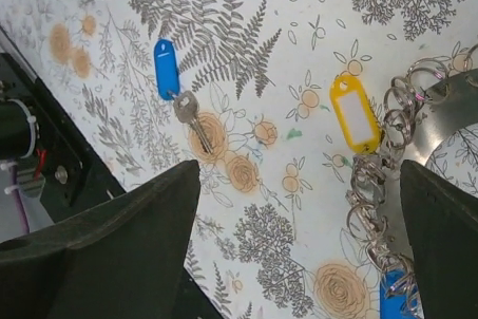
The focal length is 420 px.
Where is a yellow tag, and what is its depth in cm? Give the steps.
Pixel: (355, 113)
Edges: (341, 76), (369, 153)
Apparent size = √((369 − 341)² + (153 − 76)²) = 82 px
Real size ≈ 4.8 cm
Distance = focal length × real size ÷ apparent size = 420 × 4.8 ÷ 82 = 24.6 cm
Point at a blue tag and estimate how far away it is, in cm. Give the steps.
Pixel: (165, 52)
Edges: (163, 39), (170, 100)
Apparent size = √((170 − 163)² + (100 − 39)²) = 61 px
Real size ≈ 4.9 cm
Distance = focal length × real size ÷ apparent size = 420 × 4.9 ÷ 61 = 33.7 cm
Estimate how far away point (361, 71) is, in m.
0.244
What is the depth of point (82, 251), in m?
0.072
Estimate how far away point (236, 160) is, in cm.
30.5
